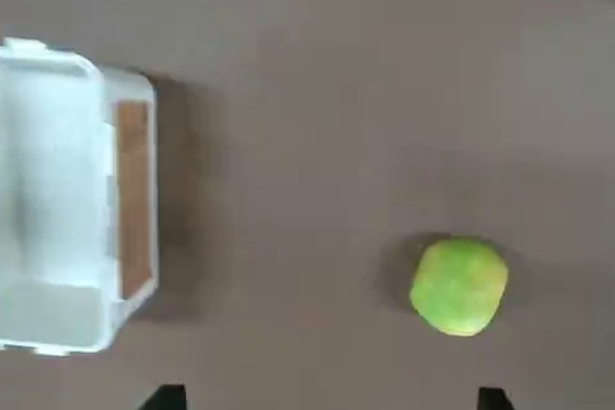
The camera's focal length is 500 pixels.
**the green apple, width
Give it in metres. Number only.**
0.073

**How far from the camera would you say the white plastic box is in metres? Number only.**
0.451

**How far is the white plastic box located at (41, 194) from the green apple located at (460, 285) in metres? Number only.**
0.386

